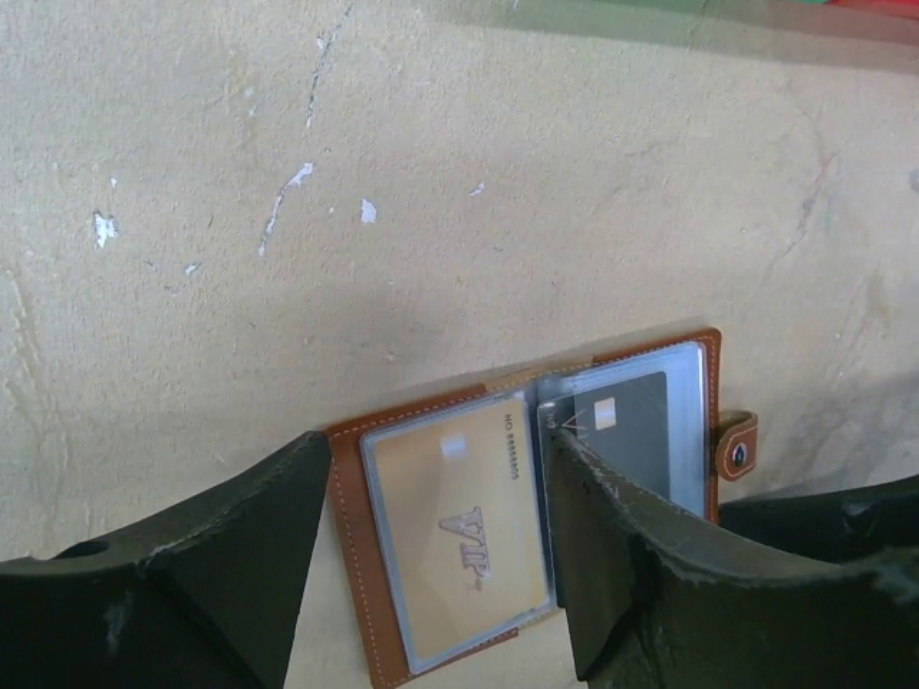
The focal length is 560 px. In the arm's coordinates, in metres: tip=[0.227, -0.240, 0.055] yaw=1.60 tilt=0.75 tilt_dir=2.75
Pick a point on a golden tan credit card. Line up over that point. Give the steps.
Golden tan credit card: pixel (448, 472)
Going straight down, the gripper lands at: (398, 407)
Error right in the image ≈ 0.016 m
Error up in the image ≈ -0.023 m
Image right, in the arm's axes = (cos(yaw), sin(yaw)) = (cos(1.60), sin(1.60)) = (-0.029, 1.000)
Image up, in the arm's axes = (-sin(yaw), cos(yaw)) = (-1.000, -0.029)
Move = error right × image right + error up × image up = 0.016 × (-0.029, 1.000) + (-0.023) × (-1.000, -0.029) = (0.023, 0.017) m
New position = tip + move = (0.227, -0.240) + (0.023, 0.017) = (0.250, -0.223) m
Distance to move = √(0.023² + 0.017²) = 0.029 m
Already lined up (within 0.02 m)? 0.029 ≥ 0.02, so no
